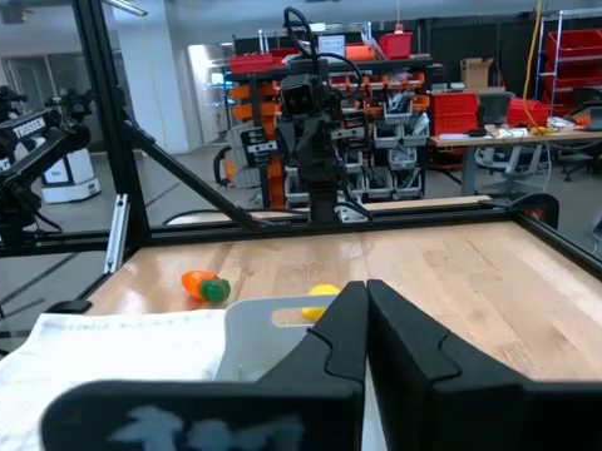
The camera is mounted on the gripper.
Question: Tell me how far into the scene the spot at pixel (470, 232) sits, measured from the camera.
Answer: Estimated at 70 cm.

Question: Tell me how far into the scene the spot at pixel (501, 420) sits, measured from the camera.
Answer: Estimated at 4 cm.

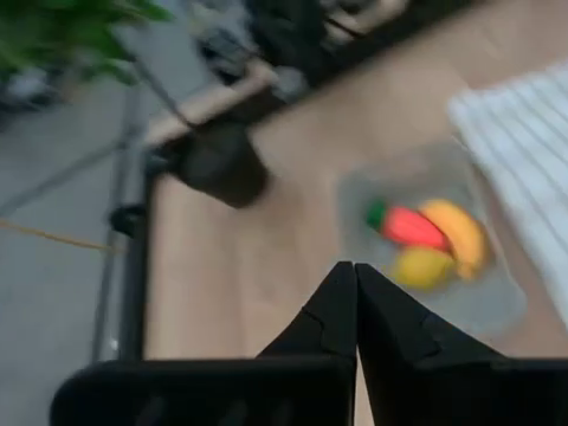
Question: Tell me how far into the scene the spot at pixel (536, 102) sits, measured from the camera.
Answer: Estimated at 40 cm.

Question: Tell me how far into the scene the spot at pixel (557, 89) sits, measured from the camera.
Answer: Estimated at 39 cm.

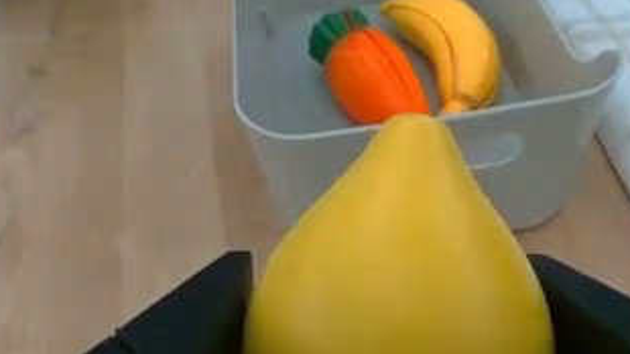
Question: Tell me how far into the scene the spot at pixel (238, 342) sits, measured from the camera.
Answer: Estimated at 9 cm.

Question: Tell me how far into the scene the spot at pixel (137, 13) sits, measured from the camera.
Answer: Estimated at 42 cm.

